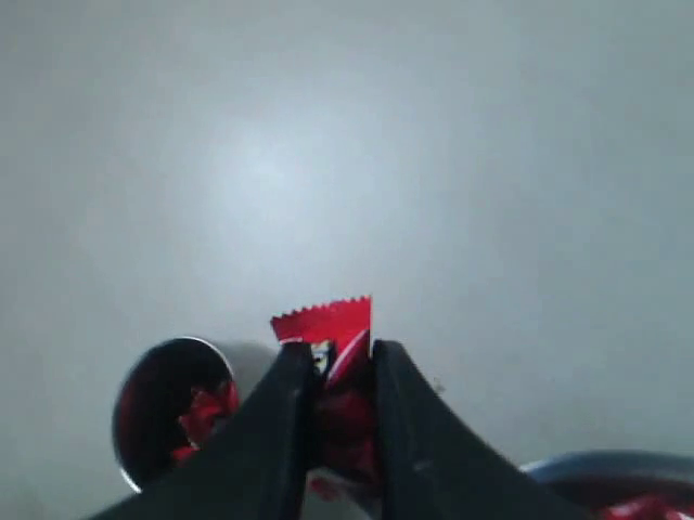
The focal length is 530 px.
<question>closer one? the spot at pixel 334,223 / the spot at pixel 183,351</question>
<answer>spot at pixel 183,351</answer>
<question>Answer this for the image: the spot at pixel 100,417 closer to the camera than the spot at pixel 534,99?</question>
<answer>No.</answer>
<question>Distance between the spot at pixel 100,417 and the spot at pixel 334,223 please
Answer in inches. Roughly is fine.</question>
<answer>7</answer>
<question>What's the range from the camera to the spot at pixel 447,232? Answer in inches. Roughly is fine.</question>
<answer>11</answer>
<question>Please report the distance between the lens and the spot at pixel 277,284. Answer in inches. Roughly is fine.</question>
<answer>12</answer>
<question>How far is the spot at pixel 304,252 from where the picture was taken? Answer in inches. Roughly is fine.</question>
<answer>12</answer>
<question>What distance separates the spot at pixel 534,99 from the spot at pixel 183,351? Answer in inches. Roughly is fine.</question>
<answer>9</answer>
